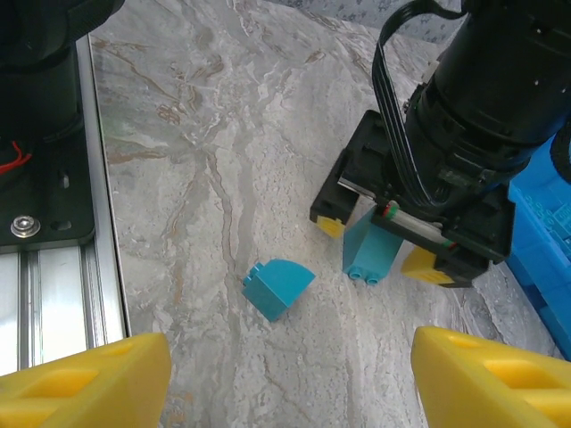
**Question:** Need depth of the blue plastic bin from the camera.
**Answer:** Approximately 33.1 cm.

